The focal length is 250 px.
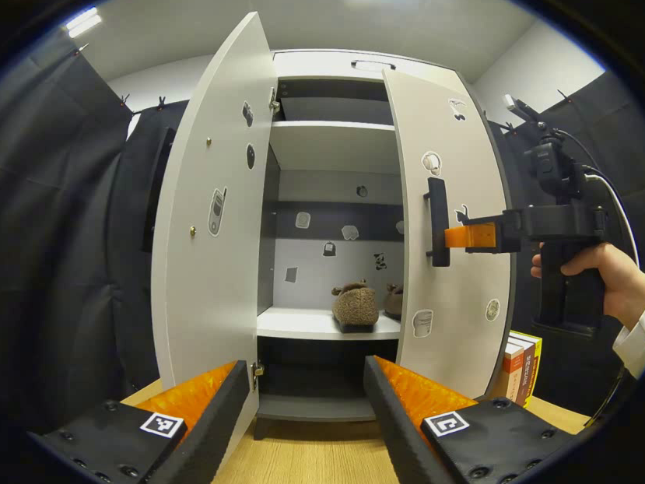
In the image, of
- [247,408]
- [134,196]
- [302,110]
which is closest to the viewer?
[247,408]

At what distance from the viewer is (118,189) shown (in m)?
0.811

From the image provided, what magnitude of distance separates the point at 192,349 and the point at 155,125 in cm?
140.5

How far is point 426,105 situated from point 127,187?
1.184 metres

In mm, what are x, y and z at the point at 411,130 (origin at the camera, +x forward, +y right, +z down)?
(417, 174, -245)

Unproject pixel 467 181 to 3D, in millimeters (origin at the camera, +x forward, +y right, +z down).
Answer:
(419, 286, -136)

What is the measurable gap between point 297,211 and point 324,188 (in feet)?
0.371

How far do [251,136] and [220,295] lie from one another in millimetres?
279

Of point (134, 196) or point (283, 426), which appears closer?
point (283, 426)

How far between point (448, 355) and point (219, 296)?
0.410 meters

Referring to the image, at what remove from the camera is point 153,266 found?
16.0 centimetres

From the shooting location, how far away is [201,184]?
0.712 ft

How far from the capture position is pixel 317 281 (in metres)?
0.710

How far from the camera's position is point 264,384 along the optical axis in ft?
1.811

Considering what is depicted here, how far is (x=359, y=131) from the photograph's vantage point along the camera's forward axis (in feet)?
1.697

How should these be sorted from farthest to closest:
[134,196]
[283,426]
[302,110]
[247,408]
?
[134,196] → [302,110] → [283,426] → [247,408]

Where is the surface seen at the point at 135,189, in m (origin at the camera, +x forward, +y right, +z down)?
(0.887, -0.849, -0.285)

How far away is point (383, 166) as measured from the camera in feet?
2.268

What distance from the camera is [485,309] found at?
39.5 cm

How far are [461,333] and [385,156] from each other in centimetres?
52.1

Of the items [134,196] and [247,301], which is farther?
[134,196]

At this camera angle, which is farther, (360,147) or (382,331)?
(360,147)

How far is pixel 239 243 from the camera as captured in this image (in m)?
0.334
